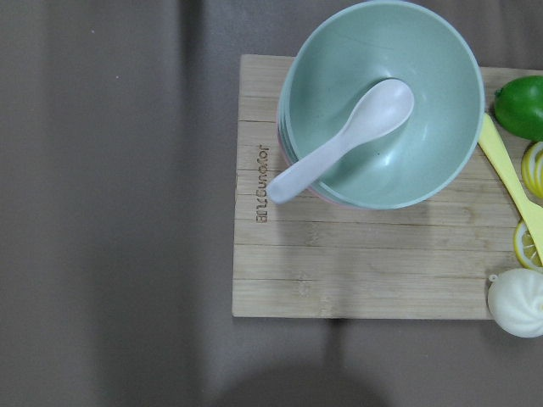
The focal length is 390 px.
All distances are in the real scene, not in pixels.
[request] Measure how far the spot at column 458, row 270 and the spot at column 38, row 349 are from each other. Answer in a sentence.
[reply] I'd say 38.5 centimetres.
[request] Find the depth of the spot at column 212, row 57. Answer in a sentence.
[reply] The camera is 37.1 centimetres from the spot at column 212, row 57.
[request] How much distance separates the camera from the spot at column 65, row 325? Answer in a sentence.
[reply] I'd estimate 34.8 centimetres.
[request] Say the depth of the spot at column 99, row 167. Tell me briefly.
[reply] Maybe 35.9 centimetres.
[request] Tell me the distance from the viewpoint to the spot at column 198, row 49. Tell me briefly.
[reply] About 37.1 centimetres.
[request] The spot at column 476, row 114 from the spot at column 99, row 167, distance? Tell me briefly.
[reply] Around 31.2 centimetres, point to point.
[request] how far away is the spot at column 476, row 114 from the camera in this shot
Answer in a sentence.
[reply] I'd say 26.6 centimetres.
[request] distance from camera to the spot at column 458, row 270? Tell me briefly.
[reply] Somewhere near 36.2 centimetres.
